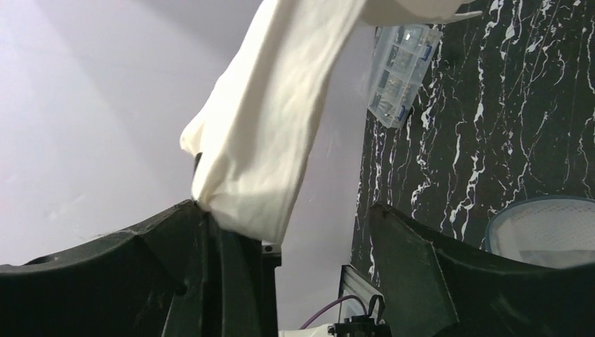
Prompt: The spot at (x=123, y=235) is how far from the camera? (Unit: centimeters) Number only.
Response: 9.7

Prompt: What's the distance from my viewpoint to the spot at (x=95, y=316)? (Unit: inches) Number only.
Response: 2.9

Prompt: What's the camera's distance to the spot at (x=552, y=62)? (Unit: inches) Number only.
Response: 13.8

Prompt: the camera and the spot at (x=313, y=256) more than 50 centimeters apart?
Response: yes

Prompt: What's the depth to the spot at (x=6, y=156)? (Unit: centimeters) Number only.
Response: 64.9

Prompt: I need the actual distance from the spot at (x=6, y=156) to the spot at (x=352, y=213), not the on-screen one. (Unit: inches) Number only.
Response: 32.1

